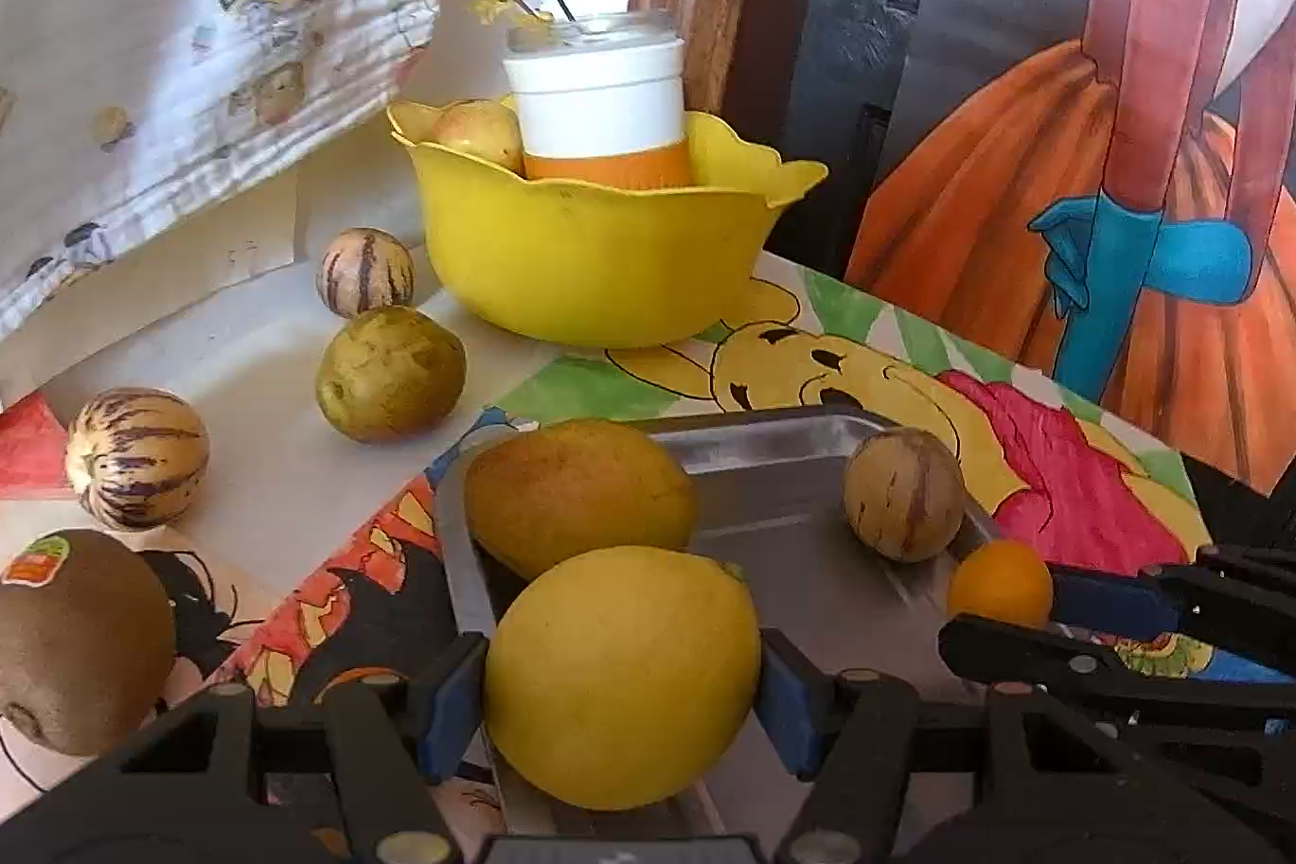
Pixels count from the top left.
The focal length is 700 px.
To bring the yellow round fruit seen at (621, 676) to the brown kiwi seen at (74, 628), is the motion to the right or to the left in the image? Left
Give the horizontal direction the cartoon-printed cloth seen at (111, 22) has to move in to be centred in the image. Right
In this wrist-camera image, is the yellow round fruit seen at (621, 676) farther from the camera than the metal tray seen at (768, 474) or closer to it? Closer
